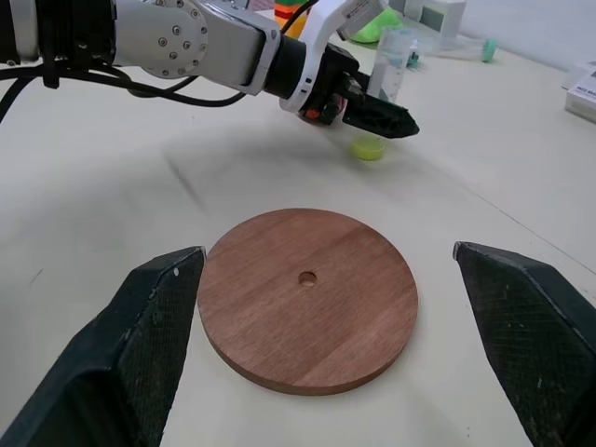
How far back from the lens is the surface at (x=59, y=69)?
~0.229 meters

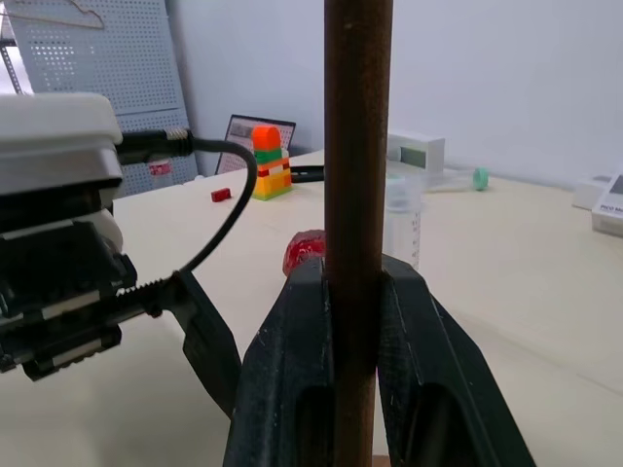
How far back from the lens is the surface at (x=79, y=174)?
~0.118 meters

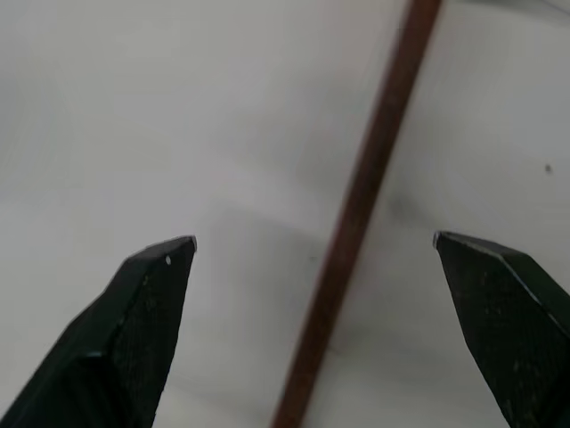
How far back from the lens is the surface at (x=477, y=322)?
~0.081 meters

